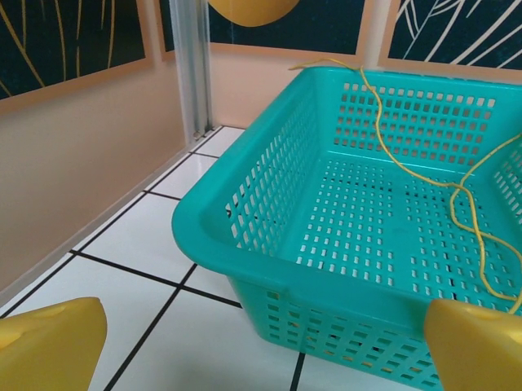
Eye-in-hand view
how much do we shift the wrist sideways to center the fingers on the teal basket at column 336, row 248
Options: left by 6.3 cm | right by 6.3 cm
right by 6.3 cm
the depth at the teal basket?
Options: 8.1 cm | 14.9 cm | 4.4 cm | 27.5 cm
27.5 cm
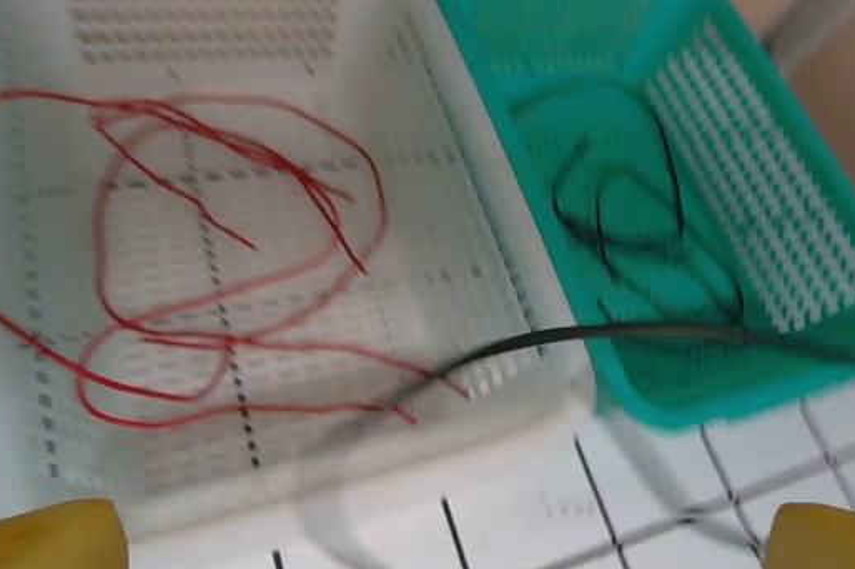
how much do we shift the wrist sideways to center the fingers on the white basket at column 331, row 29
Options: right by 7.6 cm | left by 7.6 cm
left by 7.6 cm
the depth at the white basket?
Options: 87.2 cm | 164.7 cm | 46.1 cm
46.1 cm
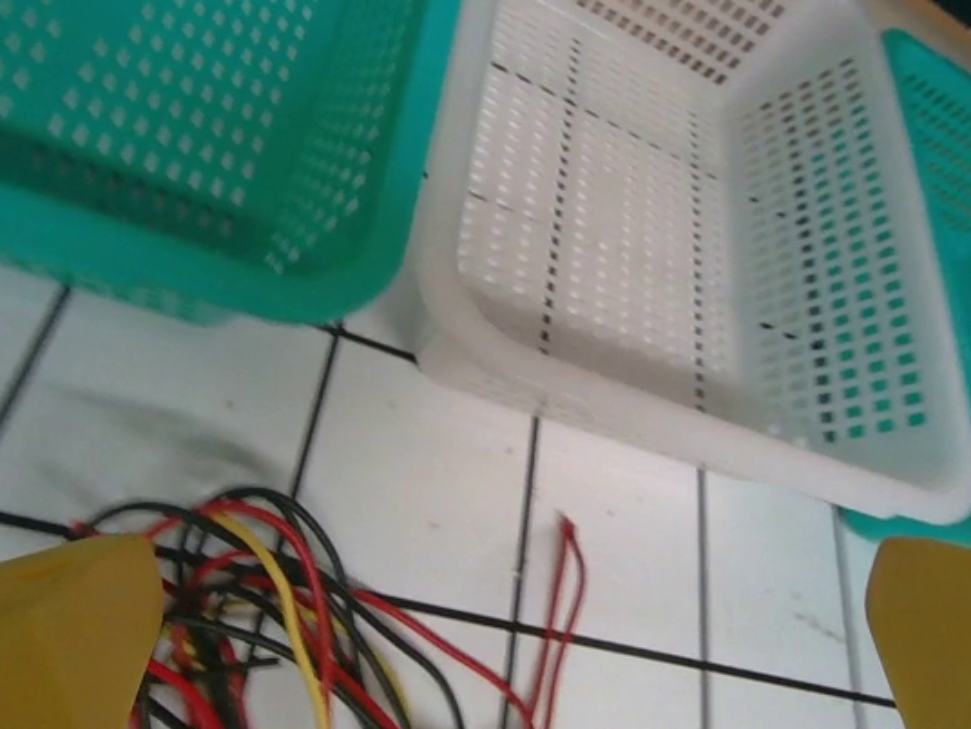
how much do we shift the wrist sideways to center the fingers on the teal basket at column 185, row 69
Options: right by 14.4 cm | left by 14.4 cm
left by 14.4 cm
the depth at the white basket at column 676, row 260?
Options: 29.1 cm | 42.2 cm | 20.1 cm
42.2 cm
